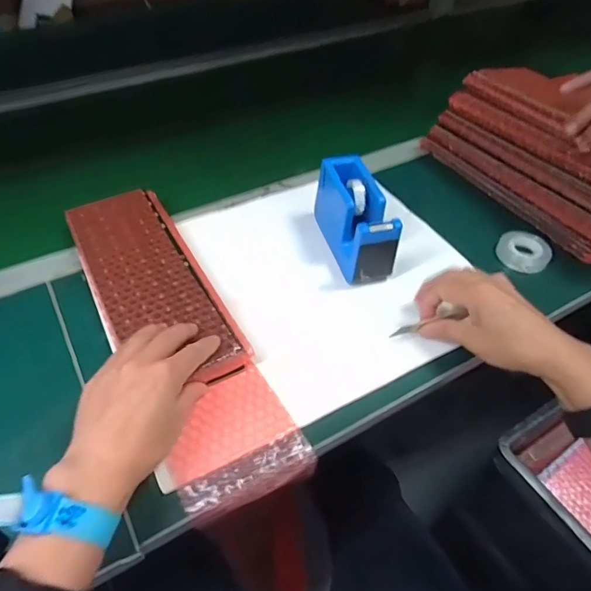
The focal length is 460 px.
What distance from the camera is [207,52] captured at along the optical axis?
170.2cm

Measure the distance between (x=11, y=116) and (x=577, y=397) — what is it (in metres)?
0.981

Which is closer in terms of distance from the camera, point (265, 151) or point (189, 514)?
point (189, 514)

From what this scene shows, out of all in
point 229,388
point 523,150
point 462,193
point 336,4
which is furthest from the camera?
point 336,4

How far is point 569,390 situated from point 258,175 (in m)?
0.805

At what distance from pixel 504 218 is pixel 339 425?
0.347 metres

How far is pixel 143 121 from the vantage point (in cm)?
95.6

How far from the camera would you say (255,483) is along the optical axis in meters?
0.347

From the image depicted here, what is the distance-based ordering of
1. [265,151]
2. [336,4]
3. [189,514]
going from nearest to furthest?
[189,514]
[265,151]
[336,4]

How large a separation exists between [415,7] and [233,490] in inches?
47.54

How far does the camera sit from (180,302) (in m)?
0.436

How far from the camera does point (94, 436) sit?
0.293 metres

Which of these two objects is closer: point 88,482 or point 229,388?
point 88,482

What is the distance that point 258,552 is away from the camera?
0.884 metres

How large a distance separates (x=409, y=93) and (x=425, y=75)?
5.8 cm

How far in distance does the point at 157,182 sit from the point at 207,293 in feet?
2.123

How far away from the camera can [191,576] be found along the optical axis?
1.598 feet

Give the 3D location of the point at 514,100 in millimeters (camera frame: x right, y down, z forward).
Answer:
(260, -231, 557)

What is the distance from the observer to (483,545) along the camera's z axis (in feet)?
2.460

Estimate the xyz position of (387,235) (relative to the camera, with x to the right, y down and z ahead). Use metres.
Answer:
(0.088, -0.058, 0.447)

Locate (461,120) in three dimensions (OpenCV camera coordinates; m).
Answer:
(0.220, -0.232, 0.619)

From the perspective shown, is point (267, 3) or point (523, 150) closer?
point (523, 150)

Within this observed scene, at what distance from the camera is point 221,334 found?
1.350 ft
